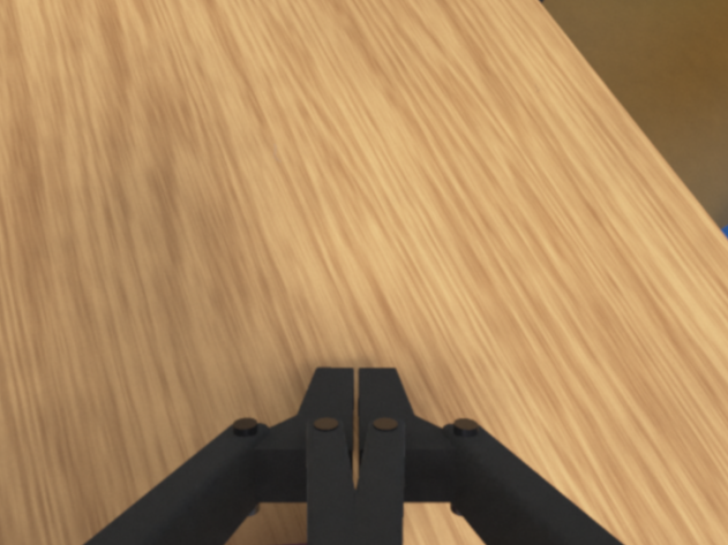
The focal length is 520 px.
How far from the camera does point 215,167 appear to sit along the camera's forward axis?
16.4 cm

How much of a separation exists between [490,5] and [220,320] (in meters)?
0.199

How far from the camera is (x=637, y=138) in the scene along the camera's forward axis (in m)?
0.222

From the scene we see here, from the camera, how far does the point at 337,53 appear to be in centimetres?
20.2

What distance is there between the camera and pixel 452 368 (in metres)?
0.150

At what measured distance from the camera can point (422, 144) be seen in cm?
19.0

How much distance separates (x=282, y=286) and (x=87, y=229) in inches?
2.21

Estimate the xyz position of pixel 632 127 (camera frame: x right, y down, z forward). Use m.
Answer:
(0.117, -0.063, 0.225)

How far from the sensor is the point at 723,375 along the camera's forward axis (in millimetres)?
173

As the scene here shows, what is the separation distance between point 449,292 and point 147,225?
3.65 inches

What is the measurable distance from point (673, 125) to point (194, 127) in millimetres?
1708

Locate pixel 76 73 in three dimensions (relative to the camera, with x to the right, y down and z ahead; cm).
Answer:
(-9.4, -6.5, 16.8)

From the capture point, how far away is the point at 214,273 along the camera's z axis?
0.481 feet

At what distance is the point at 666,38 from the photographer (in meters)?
1.746

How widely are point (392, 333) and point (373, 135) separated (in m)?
0.076

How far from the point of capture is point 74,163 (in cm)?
15.3

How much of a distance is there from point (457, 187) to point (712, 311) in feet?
0.334

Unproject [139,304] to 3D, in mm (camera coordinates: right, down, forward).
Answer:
(-60, 9, 138)
